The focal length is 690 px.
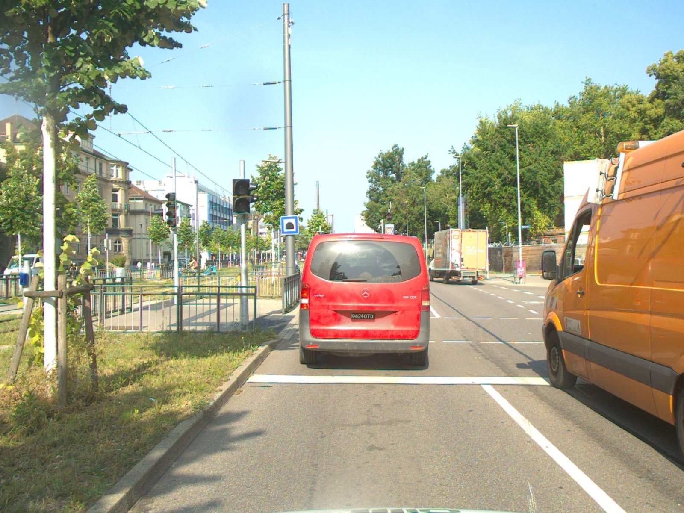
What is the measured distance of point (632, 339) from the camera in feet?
19.9

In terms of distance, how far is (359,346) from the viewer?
894cm

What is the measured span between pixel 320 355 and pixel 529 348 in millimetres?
4181

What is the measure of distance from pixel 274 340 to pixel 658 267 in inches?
317

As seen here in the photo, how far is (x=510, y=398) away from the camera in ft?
24.9

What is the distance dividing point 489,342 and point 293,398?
605 cm

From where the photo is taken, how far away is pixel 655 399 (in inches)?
225

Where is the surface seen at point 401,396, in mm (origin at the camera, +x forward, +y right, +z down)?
(7864, 677, 1528)

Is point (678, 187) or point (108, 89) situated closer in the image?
point (678, 187)

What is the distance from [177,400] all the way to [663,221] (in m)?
4.75

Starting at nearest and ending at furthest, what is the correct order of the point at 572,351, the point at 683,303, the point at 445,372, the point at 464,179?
the point at 683,303
the point at 572,351
the point at 445,372
the point at 464,179

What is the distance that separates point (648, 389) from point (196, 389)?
451 cm

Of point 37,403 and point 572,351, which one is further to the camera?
point 572,351

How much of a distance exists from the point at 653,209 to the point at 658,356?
1193 mm

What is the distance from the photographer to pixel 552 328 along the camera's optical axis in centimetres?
864

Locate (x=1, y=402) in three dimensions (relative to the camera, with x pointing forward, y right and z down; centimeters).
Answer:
(663, -320, 131)

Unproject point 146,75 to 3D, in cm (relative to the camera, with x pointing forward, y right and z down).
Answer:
(668, -187, -165)

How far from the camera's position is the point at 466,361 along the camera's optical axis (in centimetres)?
1040

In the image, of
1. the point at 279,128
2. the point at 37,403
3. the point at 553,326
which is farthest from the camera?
the point at 279,128

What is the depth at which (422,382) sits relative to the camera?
342 inches

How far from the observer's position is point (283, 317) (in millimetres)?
17342

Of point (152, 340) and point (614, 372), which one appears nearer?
point (614, 372)

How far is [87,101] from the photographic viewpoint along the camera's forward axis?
6.63 metres
